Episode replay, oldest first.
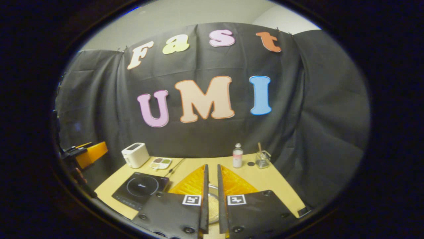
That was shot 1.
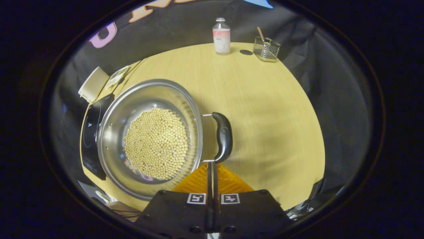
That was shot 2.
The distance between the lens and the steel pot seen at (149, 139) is 213 mm.
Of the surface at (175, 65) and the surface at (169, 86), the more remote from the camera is the surface at (175, 65).
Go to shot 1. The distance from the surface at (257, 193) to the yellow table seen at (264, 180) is 546 mm.
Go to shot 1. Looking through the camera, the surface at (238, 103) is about 686 mm away.
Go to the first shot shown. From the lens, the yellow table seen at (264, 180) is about 445 mm away.
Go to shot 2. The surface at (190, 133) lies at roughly 208 mm from the camera.
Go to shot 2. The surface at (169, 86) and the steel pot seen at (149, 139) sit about 143 mm from each other.
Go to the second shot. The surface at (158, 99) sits 223 mm from the camera.
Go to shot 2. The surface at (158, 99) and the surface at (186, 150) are 148 mm apart.
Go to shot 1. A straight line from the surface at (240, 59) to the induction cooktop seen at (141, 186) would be 1067 mm long.
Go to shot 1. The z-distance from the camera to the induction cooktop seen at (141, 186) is 347 mm.
